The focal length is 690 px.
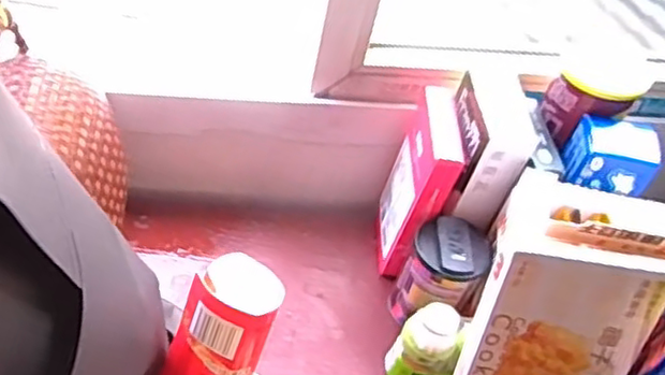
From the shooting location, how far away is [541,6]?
27.23 inches

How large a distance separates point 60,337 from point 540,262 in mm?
340

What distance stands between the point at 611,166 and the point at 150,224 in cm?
41.8

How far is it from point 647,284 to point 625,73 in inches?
7.75

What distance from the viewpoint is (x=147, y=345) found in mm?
362

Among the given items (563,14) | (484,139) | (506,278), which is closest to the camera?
(506,278)

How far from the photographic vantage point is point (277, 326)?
2.129 ft

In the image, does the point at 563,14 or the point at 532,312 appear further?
the point at 563,14

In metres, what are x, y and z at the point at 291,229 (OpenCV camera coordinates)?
(-0.045, 0.044, 0.725)

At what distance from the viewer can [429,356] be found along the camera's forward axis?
57.9cm

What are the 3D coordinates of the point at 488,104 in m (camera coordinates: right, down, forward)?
(0.126, -0.066, 0.621)

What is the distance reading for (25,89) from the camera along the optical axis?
0.489 meters

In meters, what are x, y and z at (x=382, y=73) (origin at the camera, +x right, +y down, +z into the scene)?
(0.041, -0.101, 0.669)

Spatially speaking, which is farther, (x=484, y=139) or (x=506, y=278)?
(x=484, y=139)

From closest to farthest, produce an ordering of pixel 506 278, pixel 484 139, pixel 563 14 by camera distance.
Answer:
pixel 506 278
pixel 484 139
pixel 563 14

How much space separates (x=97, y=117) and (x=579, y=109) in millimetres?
397

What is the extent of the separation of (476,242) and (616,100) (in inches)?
6.08

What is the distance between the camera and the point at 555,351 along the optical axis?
52.8cm

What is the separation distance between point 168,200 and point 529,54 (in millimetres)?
368

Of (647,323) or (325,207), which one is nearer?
(647,323)

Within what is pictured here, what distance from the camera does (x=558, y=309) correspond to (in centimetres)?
51.5

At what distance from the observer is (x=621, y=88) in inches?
24.37

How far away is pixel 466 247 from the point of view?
61.5 centimetres
